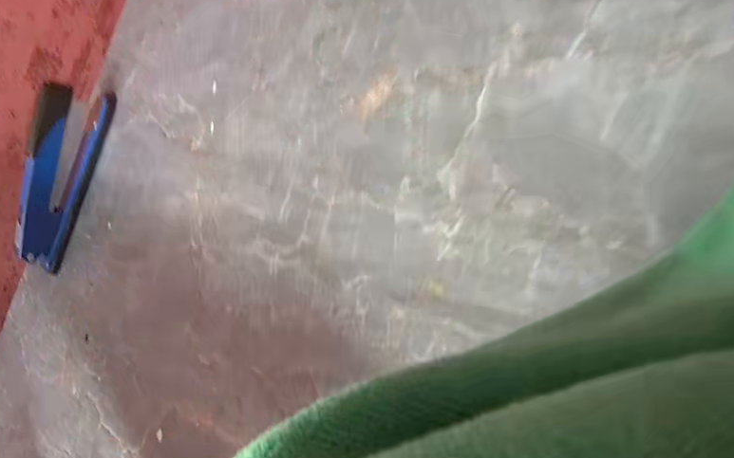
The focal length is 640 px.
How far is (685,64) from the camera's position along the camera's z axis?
0.710ft

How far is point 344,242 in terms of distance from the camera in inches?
11.60

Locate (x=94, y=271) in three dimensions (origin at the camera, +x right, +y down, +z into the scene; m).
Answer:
(-0.217, 0.032, 0.476)

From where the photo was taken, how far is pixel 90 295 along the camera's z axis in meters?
0.468

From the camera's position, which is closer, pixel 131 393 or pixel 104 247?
pixel 131 393

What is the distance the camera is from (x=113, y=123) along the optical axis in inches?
20.94

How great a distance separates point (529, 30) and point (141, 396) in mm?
285

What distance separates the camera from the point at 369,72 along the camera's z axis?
317 millimetres

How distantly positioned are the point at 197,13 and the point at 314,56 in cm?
16.8

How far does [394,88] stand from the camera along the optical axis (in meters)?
0.302

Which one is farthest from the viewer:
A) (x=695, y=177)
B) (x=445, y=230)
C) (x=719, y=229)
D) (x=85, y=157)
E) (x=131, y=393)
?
(x=85, y=157)

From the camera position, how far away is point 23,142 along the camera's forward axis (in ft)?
2.046

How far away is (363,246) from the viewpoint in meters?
0.286

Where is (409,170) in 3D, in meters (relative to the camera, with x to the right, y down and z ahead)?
(0.016, -0.023, 0.280)

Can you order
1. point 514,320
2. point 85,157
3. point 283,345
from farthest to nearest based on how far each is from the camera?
point 85,157 → point 283,345 → point 514,320

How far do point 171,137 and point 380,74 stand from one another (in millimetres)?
200

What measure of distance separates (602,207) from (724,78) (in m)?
0.046

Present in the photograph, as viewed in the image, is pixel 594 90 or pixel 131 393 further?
pixel 131 393

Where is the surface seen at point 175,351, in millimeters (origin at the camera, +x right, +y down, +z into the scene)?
(-116, 68, 365)

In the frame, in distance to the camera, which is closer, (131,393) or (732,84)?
(732,84)

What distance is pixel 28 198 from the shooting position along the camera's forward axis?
50.7cm

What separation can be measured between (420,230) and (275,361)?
9.5 centimetres

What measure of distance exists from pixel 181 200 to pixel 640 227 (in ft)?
0.945
